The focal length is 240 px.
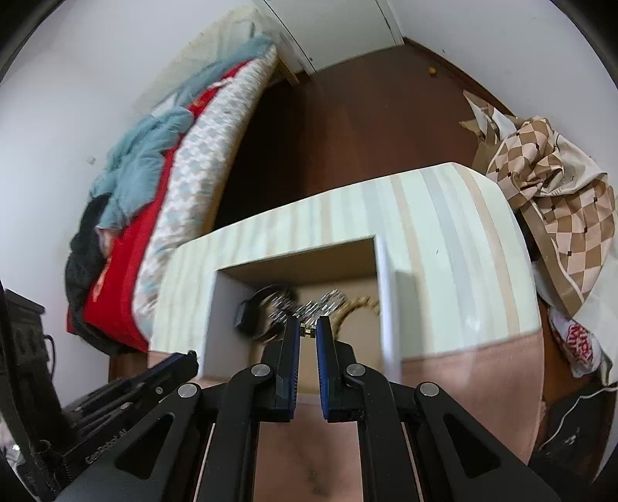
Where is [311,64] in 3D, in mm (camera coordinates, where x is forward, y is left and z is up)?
(1575, -33, 1754)

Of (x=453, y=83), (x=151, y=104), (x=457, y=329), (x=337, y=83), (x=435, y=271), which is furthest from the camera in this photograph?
(x=151, y=104)

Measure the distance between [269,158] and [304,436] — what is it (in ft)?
4.338

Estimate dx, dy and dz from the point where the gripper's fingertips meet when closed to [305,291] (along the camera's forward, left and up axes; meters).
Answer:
(0.138, 0.003, 0.004)

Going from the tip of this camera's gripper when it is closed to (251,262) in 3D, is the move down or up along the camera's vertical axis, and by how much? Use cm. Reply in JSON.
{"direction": "up", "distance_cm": 3.6}

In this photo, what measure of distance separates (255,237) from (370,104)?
1176 millimetres

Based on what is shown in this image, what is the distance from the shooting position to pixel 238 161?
141.5 cm

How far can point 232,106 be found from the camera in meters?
0.775

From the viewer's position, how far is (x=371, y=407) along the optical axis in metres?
0.057

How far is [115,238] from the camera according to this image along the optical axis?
2.168 feet

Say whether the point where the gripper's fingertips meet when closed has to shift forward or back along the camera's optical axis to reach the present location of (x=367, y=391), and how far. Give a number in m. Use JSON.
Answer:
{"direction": "back", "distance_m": 0.065}

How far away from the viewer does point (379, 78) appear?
1.157m

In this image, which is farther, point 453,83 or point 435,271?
point 453,83

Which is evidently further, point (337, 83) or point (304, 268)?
point (337, 83)

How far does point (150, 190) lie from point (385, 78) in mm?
1480

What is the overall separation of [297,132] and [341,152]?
41.7 cm

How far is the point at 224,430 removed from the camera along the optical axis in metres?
0.046

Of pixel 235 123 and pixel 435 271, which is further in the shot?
pixel 235 123

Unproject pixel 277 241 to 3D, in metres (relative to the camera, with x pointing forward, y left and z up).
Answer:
(0.320, 0.041, 0.028)

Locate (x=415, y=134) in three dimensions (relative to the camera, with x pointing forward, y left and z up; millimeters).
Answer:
(850, -467, 554)

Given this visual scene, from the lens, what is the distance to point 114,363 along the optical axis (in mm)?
1237

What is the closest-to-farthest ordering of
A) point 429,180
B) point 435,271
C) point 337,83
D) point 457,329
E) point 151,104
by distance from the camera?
point 457,329 → point 435,271 → point 429,180 → point 337,83 → point 151,104

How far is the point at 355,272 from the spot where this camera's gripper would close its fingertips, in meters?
0.116

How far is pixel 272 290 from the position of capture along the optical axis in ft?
0.895

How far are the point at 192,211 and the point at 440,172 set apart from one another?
1.753 feet

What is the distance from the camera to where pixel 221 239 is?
388mm

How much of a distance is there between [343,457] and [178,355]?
17.8cm
